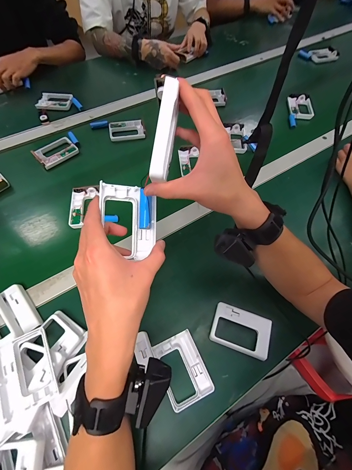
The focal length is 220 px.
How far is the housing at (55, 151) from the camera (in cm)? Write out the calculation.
Endpoints: (38, 161), (72, 142)
Actual span ~ 10.0 cm
Span in the image = sqrt((72 - 38)**2 + (161 - 142)**2) = 39 px
Depth = focal length * actual span / span in the image = 220 * 10.0 / 39 = 56.4 cm
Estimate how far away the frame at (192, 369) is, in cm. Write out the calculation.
Endpoints: (166, 339), (195, 402)
Actual span ~ 10.9 cm
Span in the image = sqrt((195 - 166)**2 + (402 - 339)**2) = 69 px
Depth = focal length * actual span / span in the image = 220 * 10.9 / 69 = 34.8 cm
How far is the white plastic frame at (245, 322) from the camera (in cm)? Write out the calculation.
Endpoints: (212, 321), (269, 342)
Actual span ~ 10.3 cm
Span in the image = sqrt((269 - 212)**2 + (342 - 321)**2) = 61 px
Depth = focal length * actual span / span in the image = 220 * 10.3 / 61 = 37.1 cm
